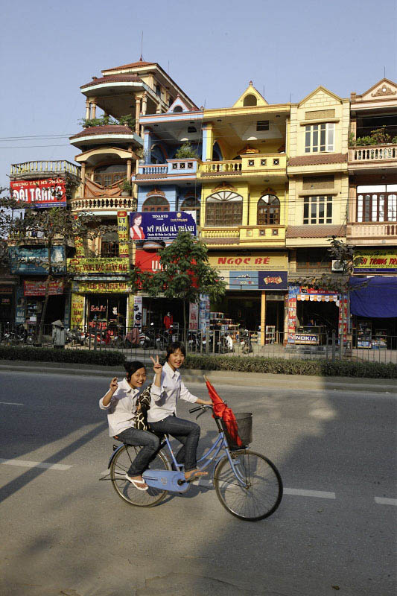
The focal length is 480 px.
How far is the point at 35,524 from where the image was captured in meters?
4.23

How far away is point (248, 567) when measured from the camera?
3531mm

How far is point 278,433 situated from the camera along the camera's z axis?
755cm

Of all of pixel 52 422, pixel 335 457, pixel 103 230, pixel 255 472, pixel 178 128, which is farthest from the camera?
pixel 178 128

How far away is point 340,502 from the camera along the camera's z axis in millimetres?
4797

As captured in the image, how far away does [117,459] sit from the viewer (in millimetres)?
4773

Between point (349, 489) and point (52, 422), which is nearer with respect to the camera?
point (349, 489)

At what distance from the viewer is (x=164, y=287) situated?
18406 millimetres

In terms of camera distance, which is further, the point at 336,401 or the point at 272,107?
the point at 272,107

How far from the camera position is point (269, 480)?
14.2ft

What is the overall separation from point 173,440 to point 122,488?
1790 mm

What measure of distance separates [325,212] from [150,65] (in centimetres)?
1474

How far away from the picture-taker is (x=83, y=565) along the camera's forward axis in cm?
354

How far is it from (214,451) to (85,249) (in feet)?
85.0

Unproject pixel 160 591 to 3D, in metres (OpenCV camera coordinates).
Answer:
(-0.25, 1.97, 3.21)

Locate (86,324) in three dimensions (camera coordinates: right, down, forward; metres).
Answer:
(-6.65, 1.56, 28.39)

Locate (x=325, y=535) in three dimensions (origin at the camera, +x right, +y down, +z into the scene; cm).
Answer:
(108, 201, 407)

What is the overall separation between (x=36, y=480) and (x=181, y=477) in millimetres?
1839

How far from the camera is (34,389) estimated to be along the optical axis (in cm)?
1152

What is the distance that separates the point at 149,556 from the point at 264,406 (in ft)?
21.0

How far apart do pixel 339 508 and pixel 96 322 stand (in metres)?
23.4

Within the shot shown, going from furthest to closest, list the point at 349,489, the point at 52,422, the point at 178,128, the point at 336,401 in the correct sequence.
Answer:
1. the point at 178,128
2. the point at 336,401
3. the point at 52,422
4. the point at 349,489

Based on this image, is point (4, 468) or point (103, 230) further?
point (103, 230)
